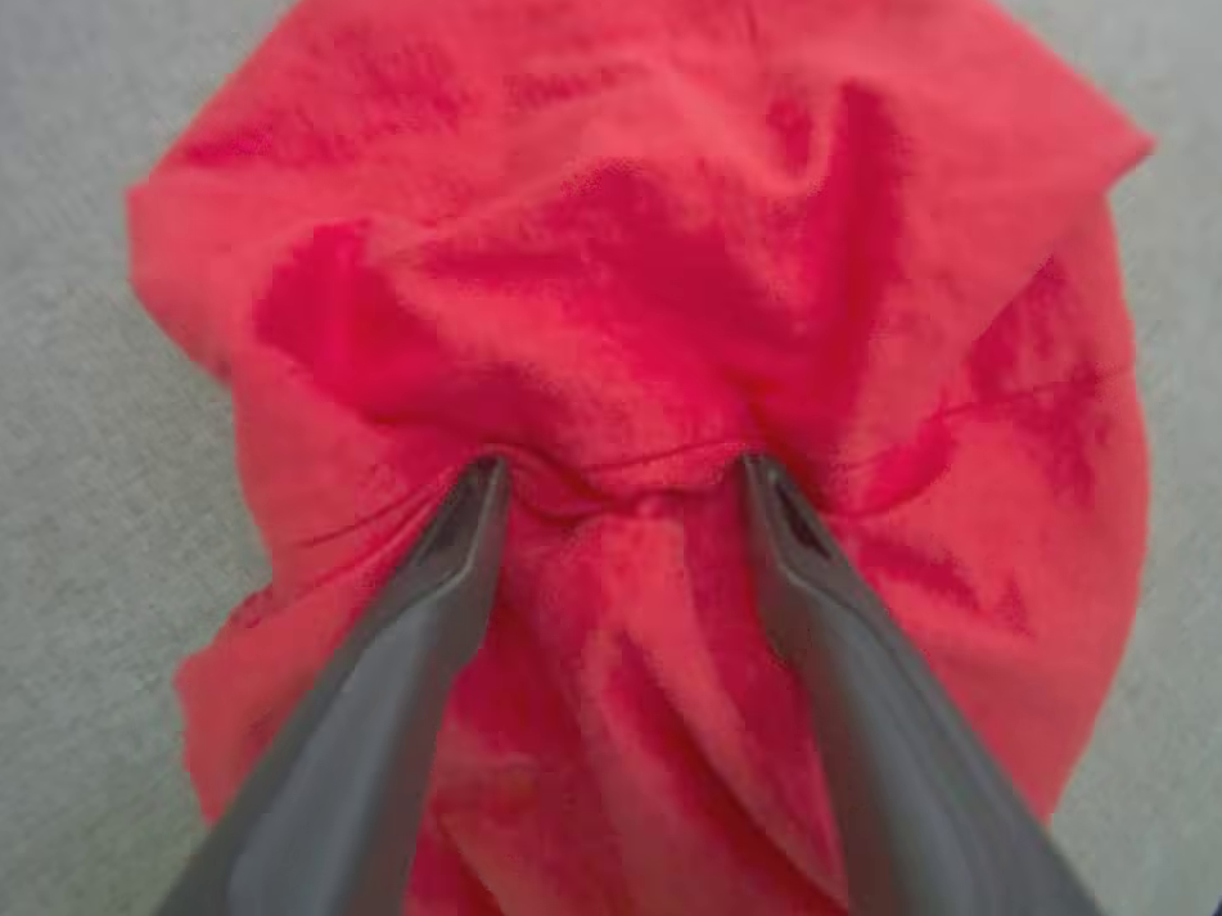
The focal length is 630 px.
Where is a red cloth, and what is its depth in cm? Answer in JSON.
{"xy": [609, 237], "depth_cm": 9.7}
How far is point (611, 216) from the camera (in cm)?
9.6
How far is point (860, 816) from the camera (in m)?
0.06
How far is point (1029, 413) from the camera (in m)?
0.10
